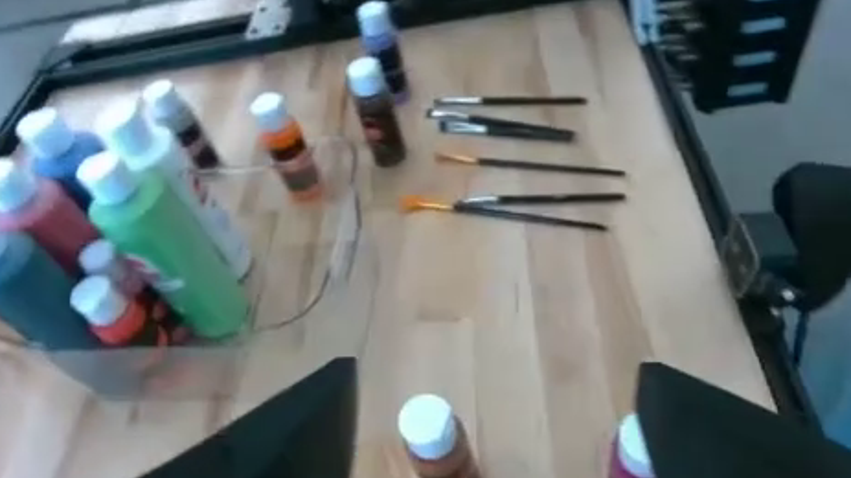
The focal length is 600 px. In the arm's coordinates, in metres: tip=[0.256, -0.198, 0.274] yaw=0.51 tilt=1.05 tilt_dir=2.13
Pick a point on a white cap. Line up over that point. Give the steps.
White cap: pixel (429, 432)
Going straight down, the gripper lands: below the picture
Gap right in the picture ≈ -0.031 m
Gap up in the picture ≈ 0.075 m
Picture right, in the arm's axes = (cos(yaw), sin(yaw)) = (cos(0.51), sin(0.51)) = (0.873, 0.488)
Picture up, in the arm's axes = (-sin(yaw), cos(yaw)) = (-0.488, 0.873)
Move = gap right × picture right + gap up × picture up = -0.031 × (0.873, 0.488) + 0.075 × (-0.488, 0.873) = (-0.064, 0.050) m
Target = tip + move = (0.256, -0.198) + (-0.064, 0.050) = (0.192, -0.148) m
Distance to move = √((-0.064)² + 0.050²) = 0.081 m
Lined up before moving (within 0.02 m)? 0.081 ≥ 0.02, so no
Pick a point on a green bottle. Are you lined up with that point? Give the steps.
Green bottle: pixel (138, 212)
Going straight down, the gripper lands: below the picture
Gap right in the picture ≈ -0.213 m
Gap up in the picture ≈ 0.214 m
Picture right, in the arm's axes = (cos(yaw), sin(yaw)) = (cos(0.51), sin(0.51)) = (0.873, 0.488)
Picture up, in the arm's axes = (-sin(yaw), cos(yaw)) = (-0.488, 0.873)
Move = gap right × picture right + gap up × picture up = -0.213 × (0.873, 0.488) + 0.214 × (-0.488, 0.873) = (-0.290, 0.083) m
Target = tip + move = (0.256, -0.198) + (-0.290, 0.083) = (-0.034, -0.115) m
Distance to move = √((-0.290)² + 0.083²) = 0.302 m
Lined up (within 0.02 m)? 0.302 ≥ 0.02, so no
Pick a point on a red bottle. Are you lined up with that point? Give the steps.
Red bottle: pixel (32, 208)
Going straight down, the gripper lands: below the picture
Gap right in the picture ≈ -0.293 m
Gap up in the picture ≈ 0.227 m
Picture right, in the arm's axes = (cos(yaw), sin(yaw)) = (cos(0.51), sin(0.51)) = (0.873, 0.488)
Picture up, in the arm's axes = (-sin(yaw), cos(yaw)) = (-0.488, 0.873)
Move = gap right × picture right + gap up × picture up = -0.293 × (0.873, 0.488) + 0.227 × (-0.488, 0.873) = (-0.367, 0.055) m
Target = tip + move = (0.256, -0.198) + (-0.367, 0.055) = (-0.111, -0.143) m
Distance to move = √((-0.367)² + 0.055²) = 0.371 m
Lined up (within 0.02 m)? 0.371 ≥ 0.02, so no
